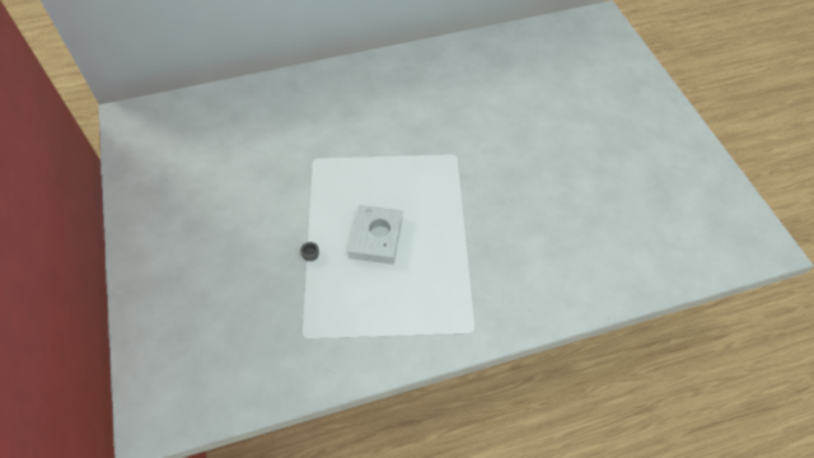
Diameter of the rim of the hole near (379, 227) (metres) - 0.04 meters
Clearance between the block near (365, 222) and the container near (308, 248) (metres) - 0.05 meters
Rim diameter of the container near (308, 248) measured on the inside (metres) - 0.02 meters
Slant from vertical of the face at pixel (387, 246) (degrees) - 90 deg
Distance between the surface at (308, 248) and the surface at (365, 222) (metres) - 0.11 meters
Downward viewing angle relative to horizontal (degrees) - 56 deg
